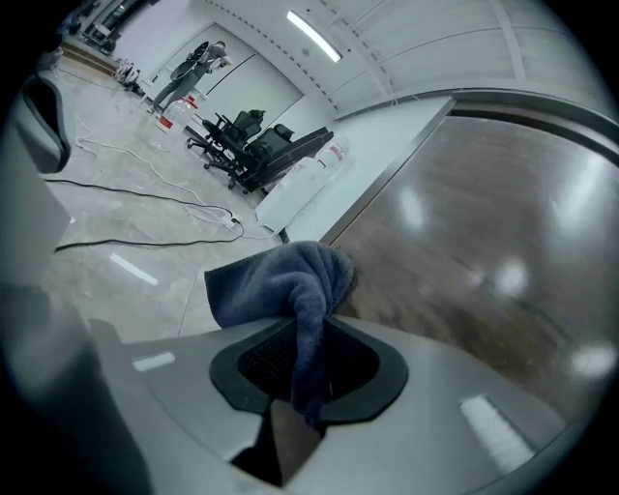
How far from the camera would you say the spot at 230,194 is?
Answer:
130.5 cm
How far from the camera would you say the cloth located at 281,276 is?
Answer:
10.4 cm
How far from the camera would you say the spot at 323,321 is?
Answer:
9.5 cm
